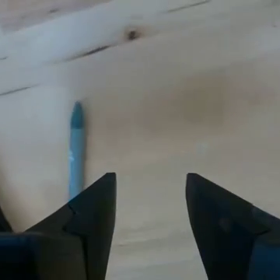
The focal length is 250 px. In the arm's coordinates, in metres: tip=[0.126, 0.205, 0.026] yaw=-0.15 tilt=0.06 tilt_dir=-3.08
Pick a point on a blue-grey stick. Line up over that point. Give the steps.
Blue-grey stick: at (75, 148)
Where the gripper would land: (154, 148)
Gap right in the image ≈ -0.047 m
Gap up in the image ≈ -0.001 m
Image right, in the arm's axes = (cos(yaw), sin(yaw)) = (cos(-0.15), sin(-0.15)) = (0.989, -0.149)
Image up, in the arm's axes = (-sin(yaw), cos(yaw)) = (0.149, 0.989)
Move = gap right × image right + gap up × image up = -0.047 × (0.989, -0.149) + (-0.001) × (0.149, 0.989) = (-0.047, 0.006) m
Goal = tip + move = (0.126, 0.205) + (-0.047, 0.006) = (0.079, 0.211) m
Length of the move = √((-0.047)² + 0.006²) = 0.047 m
Lined up before the move (within 0.02 m)? 0.047 ≥ 0.02, so no
